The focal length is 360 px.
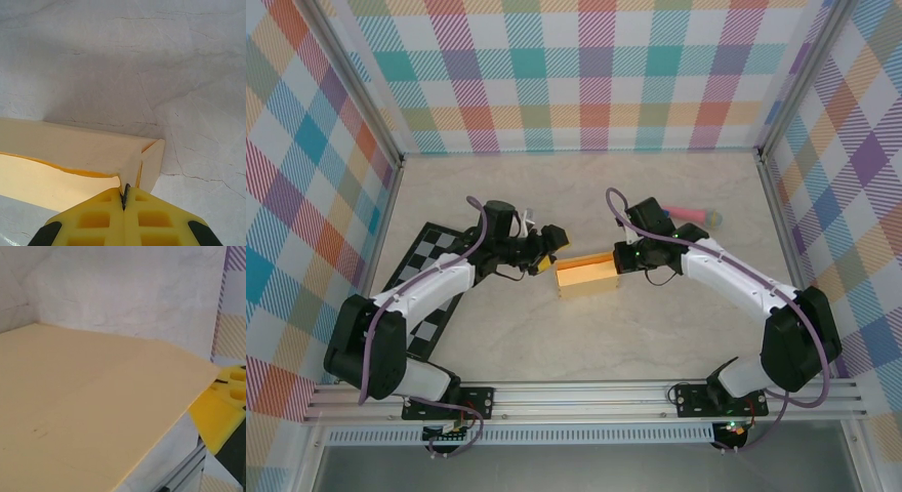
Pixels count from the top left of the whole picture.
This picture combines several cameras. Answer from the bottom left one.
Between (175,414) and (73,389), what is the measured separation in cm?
4.9

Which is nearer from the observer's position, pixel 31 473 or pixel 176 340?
pixel 31 473

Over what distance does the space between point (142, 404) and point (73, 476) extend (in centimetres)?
5.4

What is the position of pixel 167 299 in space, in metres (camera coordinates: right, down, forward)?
(0.058, -0.091, 0.464)

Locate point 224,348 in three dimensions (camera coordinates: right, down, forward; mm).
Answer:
(208, -44, 741)

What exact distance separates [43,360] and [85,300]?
0.128 metres

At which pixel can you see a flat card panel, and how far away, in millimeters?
[37, 415], 149 millimeters

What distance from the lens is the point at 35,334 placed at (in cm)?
24.0

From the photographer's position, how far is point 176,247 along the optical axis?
1.483 feet

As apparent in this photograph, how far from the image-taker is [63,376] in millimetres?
182

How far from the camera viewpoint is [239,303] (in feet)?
2.342

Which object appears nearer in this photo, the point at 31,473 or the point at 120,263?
the point at 31,473

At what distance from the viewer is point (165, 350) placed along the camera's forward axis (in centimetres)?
22.1

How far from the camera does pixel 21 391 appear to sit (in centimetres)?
16.5

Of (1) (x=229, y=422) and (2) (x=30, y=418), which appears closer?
(2) (x=30, y=418)

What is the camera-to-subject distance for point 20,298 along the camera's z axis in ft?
0.816

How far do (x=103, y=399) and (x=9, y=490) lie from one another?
0.063m

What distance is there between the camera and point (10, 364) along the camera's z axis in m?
0.192
